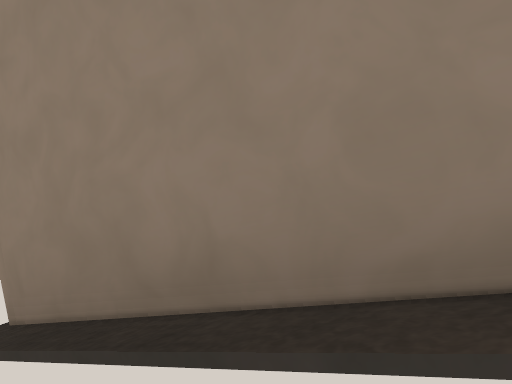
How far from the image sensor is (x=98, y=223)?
2.076 m

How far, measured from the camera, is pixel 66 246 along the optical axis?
7.384 feet

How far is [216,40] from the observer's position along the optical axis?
157.4 cm

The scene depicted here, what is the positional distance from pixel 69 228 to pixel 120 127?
703mm

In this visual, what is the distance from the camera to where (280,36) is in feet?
4.666

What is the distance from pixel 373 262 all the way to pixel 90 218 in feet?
4.877

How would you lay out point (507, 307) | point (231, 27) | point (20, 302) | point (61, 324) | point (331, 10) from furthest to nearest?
point (20, 302)
point (61, 324)
point (231, 27)
point (331, 10)
point (507, 307)

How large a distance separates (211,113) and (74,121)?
3.022ft

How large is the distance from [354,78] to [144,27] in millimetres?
1012

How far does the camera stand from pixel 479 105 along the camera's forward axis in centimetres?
111.0

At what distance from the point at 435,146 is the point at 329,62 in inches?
17.19

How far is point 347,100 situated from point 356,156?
0.185 meters

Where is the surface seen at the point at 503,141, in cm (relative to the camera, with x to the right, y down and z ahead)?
(66.8, -13.6, 108.7)

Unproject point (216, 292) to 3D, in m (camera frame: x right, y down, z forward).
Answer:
(-0.165, 0.420, 1.683)

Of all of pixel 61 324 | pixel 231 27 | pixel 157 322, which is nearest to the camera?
pixel 231 27

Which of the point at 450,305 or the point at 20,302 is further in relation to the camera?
the point at 20,302

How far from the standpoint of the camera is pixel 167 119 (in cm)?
175.1

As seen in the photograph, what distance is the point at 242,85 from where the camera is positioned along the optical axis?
5.007ft

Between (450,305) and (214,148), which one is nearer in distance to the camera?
(450,305)

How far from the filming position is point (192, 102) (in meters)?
1.667

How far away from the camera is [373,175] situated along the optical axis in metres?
1.285

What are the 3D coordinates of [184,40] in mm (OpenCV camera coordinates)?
(-295, -626, 1662)

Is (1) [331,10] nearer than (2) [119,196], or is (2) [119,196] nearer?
(1) [331,10]
